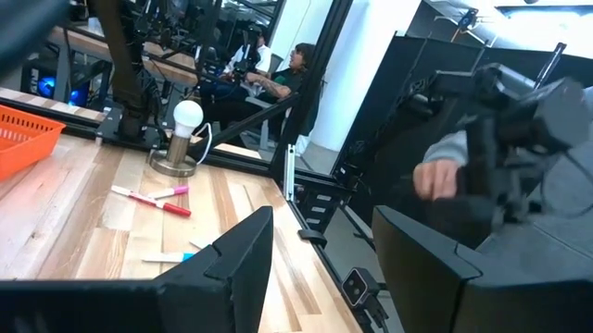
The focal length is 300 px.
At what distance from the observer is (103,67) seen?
252.8cm

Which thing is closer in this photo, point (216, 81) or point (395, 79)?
point (216, 81)

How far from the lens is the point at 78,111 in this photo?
0.73 metres

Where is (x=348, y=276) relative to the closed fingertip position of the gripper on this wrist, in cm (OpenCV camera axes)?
(7.1, 15.2, 37.1)

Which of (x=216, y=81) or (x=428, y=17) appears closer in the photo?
(x=216, y=81)

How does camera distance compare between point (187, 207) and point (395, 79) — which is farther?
point (395, 79)

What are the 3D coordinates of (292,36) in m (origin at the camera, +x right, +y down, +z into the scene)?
(-0.082, -1.790, 4.028)

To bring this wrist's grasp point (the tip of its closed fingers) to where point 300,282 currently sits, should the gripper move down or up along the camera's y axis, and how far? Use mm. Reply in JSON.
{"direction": "down", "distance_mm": 160}

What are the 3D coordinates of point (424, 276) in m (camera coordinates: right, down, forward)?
(0.031, 0.026, 0.073)

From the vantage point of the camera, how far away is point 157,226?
467 millimetres

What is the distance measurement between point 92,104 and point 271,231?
9.213 feet

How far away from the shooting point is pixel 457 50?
2.23 m

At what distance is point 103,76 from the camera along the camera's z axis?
259.4cm

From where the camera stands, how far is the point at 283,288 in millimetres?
449

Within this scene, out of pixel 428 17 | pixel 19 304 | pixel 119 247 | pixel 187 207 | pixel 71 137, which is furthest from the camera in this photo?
pixel 428 17

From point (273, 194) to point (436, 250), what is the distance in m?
0.67

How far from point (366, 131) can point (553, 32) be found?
66.74 inches

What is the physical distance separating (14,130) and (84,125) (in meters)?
0.15

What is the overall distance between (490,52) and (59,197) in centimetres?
241.7

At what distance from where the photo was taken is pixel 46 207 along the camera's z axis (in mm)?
411

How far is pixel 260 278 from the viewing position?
0.09 m

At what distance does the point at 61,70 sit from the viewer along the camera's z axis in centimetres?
158.8

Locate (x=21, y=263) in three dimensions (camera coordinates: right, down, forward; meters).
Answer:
(-0.303, 0.103, 0.325)

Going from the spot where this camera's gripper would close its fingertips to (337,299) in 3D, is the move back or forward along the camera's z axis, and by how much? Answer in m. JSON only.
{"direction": "forward", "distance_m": 0.361}

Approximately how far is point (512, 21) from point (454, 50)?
1014 mm

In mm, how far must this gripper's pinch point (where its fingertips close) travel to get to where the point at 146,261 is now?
368

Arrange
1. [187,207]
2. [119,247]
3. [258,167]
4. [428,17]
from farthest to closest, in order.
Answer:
[428,17] → [258,167] → [187,207] → [119,247]
